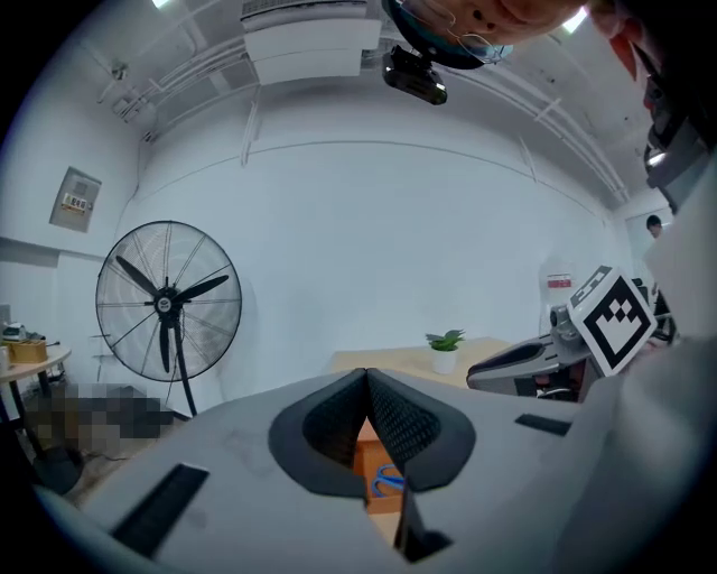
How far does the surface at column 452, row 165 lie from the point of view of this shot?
Roughly 97.9 cm.
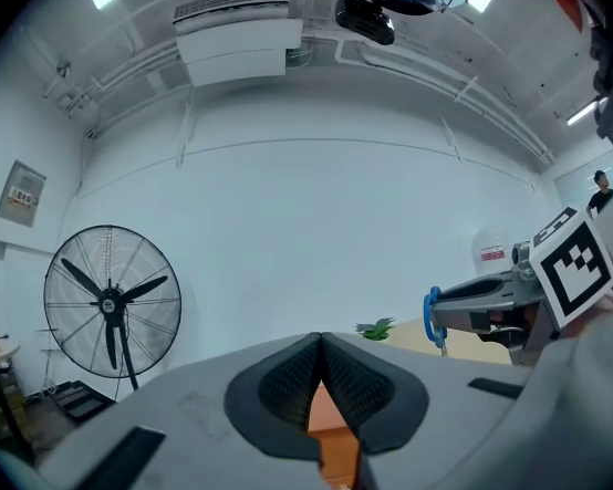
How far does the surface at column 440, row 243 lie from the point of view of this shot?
Roughly 100.1 cm.
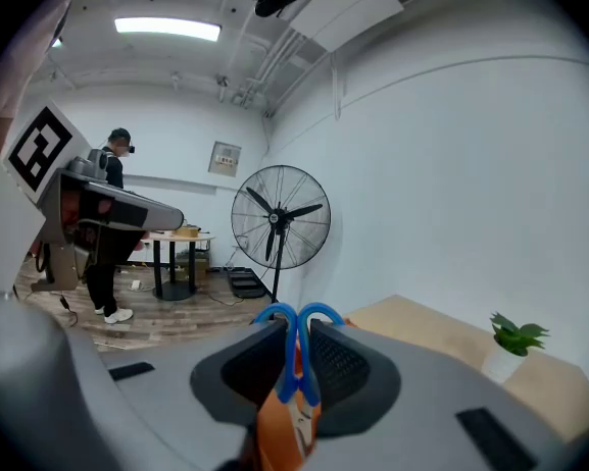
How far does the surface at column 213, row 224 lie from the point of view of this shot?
Roughly 231.2 cm.
